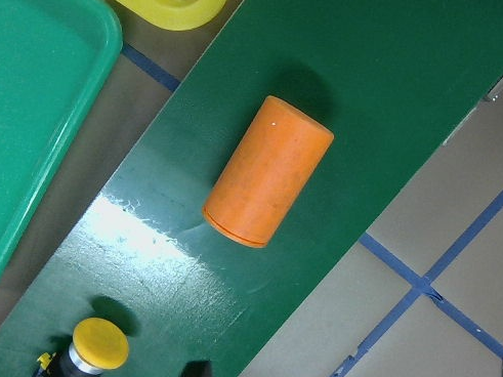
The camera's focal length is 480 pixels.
**If this photo were flipped top-to-bottom, which side of the yellow button @ column 98, row 340 would the orange cylinder @ column 279, row 153 be on: left or right?**
right

**With y measured downward from the top of the image, whose center has the higher y number, the yellow button @ column 98, row 340 or the orange cylinder @ column 279, row 153?**
the yellow button

**Which side of the orange cylinder @ column 279, row 153 needs a block so the yellow button @ column 98, row 340 can't slide sideways into it, right or left, from the camera's view?**
left

